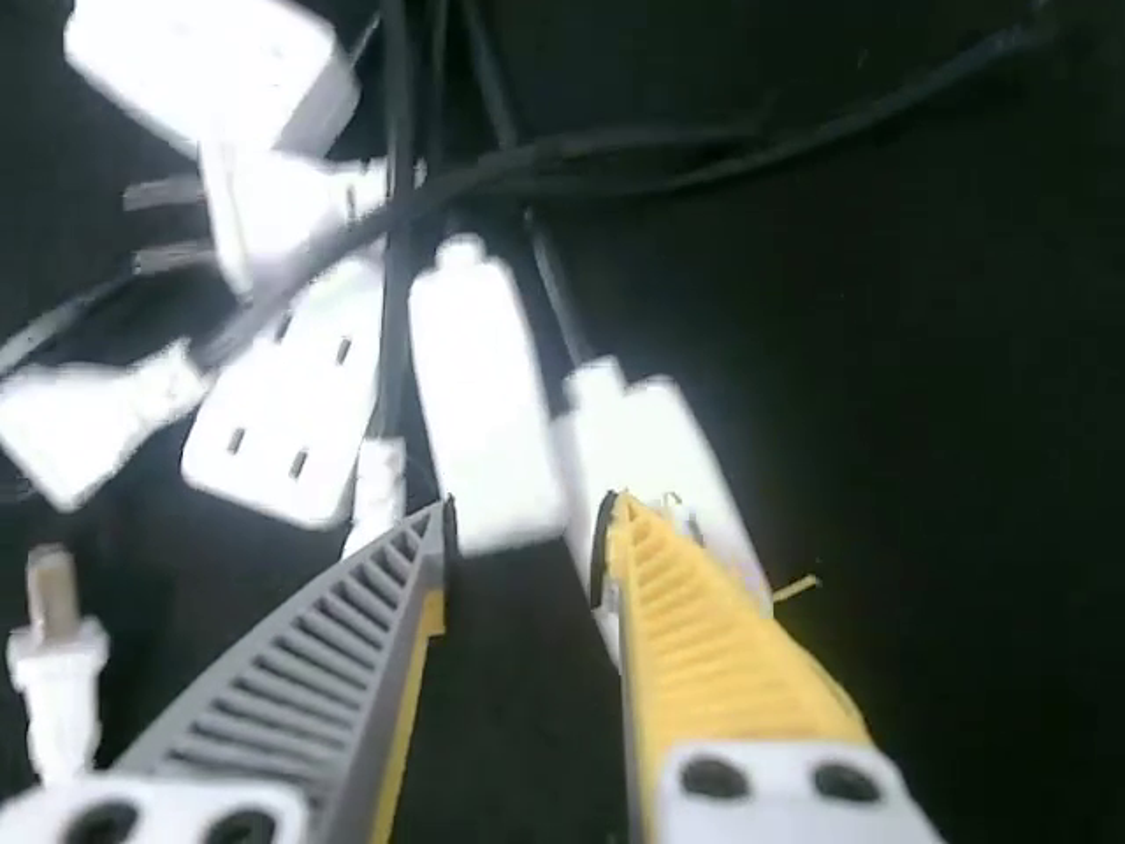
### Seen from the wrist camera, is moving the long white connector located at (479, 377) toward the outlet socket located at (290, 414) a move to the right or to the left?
Left

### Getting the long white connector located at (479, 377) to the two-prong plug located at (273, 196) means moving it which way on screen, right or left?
Left

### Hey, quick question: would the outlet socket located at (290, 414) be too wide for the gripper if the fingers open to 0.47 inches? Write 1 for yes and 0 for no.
1

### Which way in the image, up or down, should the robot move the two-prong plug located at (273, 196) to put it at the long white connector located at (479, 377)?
Down

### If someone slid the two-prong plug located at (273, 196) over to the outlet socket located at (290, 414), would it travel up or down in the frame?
Down

